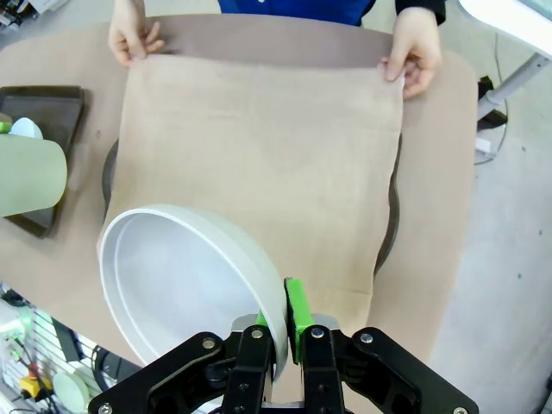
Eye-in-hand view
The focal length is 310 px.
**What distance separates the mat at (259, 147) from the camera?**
It's 0.41 metres away.

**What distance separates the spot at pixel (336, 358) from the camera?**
It's 0.10 metres away.

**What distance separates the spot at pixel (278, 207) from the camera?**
It's 0.40 metres away.

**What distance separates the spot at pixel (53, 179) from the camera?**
It's 0.23 metres away.

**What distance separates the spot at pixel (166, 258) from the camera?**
It's 0.17 metres away.

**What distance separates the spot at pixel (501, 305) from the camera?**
It's 1.16 metres away.

